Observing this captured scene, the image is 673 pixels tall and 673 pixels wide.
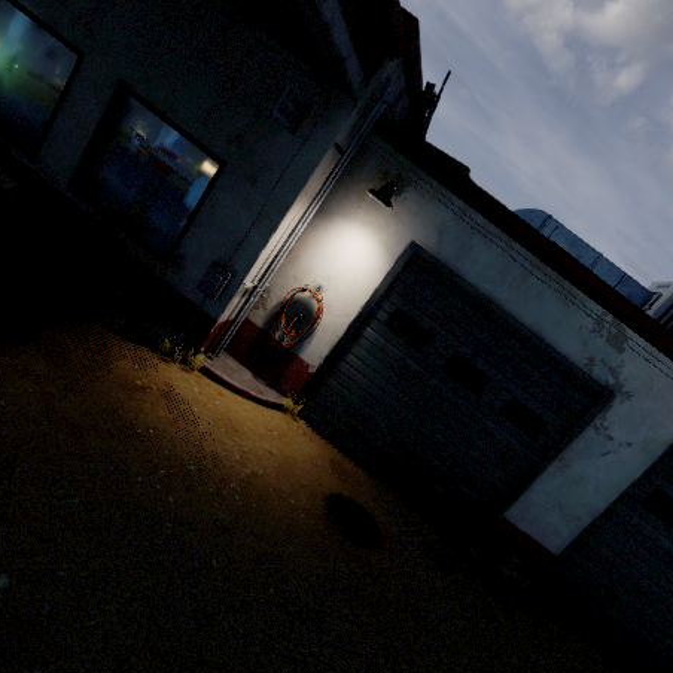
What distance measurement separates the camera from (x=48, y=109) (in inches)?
268

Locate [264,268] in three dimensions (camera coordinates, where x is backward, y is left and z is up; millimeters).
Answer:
(-6843, 1012, 924)

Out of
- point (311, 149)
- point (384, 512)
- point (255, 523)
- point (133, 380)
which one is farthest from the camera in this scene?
point (384, 512)

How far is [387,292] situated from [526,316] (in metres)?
1.99

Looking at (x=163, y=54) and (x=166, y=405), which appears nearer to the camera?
(x=166, y=405)

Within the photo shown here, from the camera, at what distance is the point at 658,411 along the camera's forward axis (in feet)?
20.9

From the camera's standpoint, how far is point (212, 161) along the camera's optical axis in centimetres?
643

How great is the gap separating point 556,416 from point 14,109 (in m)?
8.67

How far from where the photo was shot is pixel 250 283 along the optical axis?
6.69 meters

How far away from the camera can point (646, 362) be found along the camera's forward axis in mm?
6362

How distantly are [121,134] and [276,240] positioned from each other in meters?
2.44

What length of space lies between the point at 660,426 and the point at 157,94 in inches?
315

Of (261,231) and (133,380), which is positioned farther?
(261,231)

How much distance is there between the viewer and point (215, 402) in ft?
20.5

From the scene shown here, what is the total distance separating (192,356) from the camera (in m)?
6.68

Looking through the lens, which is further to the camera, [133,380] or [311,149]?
[311,149]

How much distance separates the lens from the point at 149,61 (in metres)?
6.41

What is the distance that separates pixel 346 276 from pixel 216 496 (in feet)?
12.1

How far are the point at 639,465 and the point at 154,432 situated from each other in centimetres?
645

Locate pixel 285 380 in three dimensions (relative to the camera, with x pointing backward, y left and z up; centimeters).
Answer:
(-743, 80, -71)

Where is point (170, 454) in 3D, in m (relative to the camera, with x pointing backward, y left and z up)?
(-4.80, 1.69, -1.22)

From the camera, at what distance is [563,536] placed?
22.3 feet

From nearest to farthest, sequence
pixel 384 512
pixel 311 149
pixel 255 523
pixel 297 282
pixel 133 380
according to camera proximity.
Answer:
pixel 255 523
pixel 133 380
pixel 311 149
pixel 384 512
pixel 297 282
